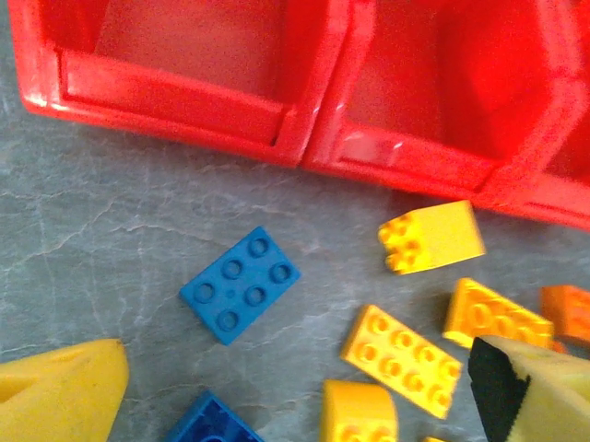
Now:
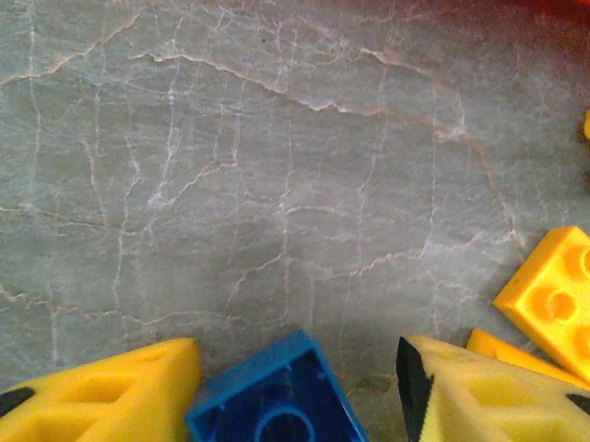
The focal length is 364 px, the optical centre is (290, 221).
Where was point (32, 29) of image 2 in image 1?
[41, 221]
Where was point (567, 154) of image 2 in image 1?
[374, 250]
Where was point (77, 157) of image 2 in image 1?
[83, 300]
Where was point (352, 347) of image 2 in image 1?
[271, 387]
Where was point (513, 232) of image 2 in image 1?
[352, 300]
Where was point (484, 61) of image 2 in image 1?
[323, 203]
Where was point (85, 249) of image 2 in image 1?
hidden
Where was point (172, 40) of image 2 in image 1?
[136, 216]
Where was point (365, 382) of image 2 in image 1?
[281, 407]
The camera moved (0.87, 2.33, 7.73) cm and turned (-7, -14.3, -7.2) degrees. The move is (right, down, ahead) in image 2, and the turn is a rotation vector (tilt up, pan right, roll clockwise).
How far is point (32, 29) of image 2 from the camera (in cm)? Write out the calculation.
Same point in image 1: (41, 221)
Lens distortion: small
Without the rotation = (41, 221) rotated by (7, 14.3, 7.2) degrees = (159, 156)
Disparity in x = 159 − 32 = 127 px
Pixels from centre = 159 − 290 = -131 px
Depth = (focal length × move right − pixels from centre × move ahead) ÷ disparity = (364 × 0.87 − (-131) × 7.73) ÷ 127 = (316.68 − (-1012.63)) ÷ 127 = 1329.31 ÷ 127 = 10.5 cm
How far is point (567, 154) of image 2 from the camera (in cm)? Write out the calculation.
Same point in image 1: (374, 250)
Lens distortion: small
Without the rotation = (374, 250) rotated by (7, 14.3, 7.2) degrees = (475, 223)
Disparity in x = 475 − 567 = -92 px
Pixels from centre = 475 − 290 = 185 px
Depth = (focal length × move right − pixels from centre × move ahead) ÷ disparity = (364 × 0.87 − 185 × 7.73) ÷ (-92) = (316.68 − 1430.05) ÷ (-92) = -1113.37 ÷ (-92) = 12.1 cm
